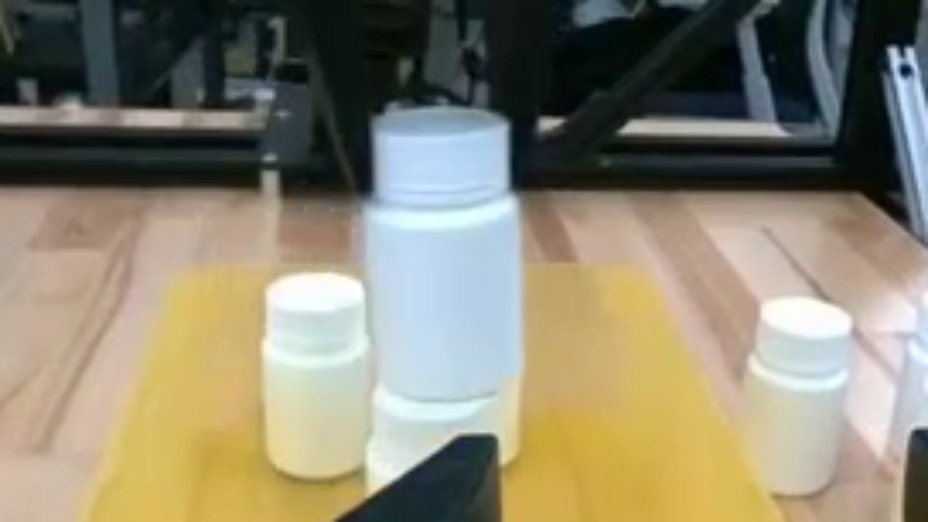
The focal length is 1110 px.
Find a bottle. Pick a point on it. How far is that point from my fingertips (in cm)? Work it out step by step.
Where the fingertips would meet: pixel (717, 483), depth ≈ 11.0 cm
Bottle: pixel (800, 349), depth ≈ 41.3 cm
Forward = object depth − fingertip depth = 41.3 − 11.0 = 30.3 cm
Right of the fingertips ≈ 5.9 cm
Down from the fingertips ≈ 0.3 cm
Total distance = √(forward² + right² + down²) = √(30.3² + 5.9² + 0.3²) = 30.9 cm
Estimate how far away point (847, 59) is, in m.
0.78
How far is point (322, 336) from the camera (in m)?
0.40
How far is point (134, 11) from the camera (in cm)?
213.7
